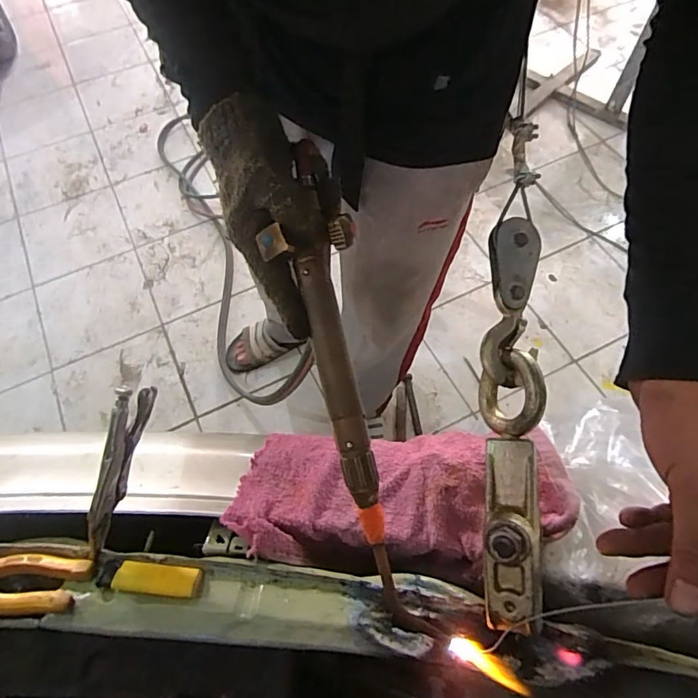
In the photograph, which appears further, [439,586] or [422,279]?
[422,279]

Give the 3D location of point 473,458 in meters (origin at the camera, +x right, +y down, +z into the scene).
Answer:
(0.117, 0.104, 0.460)

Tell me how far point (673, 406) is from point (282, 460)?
13.99 inches

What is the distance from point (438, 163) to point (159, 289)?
120.0 centimetres

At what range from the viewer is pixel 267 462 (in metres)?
0.50

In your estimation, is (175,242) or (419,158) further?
(175,242)

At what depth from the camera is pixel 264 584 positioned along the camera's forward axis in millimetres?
404

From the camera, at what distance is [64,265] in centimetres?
155.7

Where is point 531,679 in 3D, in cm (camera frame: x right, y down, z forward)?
(13.5, 24.3, 36.0)

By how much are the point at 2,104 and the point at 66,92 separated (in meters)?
0.28

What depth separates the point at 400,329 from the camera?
773 mm

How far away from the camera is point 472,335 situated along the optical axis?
4.334 feet

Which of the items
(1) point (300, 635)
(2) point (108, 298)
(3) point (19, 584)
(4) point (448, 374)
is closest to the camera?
(1) point (300, 635)

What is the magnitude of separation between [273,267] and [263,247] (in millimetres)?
18

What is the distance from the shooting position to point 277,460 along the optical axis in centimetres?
50.6

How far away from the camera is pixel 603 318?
1.34m

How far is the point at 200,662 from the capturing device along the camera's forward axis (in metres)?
0.44

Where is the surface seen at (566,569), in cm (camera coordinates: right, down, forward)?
(17.8, 18.1, 40.0)

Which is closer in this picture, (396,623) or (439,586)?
(396,623)

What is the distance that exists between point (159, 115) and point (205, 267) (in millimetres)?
809

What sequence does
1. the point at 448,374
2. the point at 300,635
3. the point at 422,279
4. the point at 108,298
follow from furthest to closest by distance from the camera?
the point at 108,298
the point at 448,374
the point at 422,279
the point at 300,635

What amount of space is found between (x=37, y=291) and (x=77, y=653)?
4.509ft

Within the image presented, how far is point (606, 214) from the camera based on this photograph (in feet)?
5.06
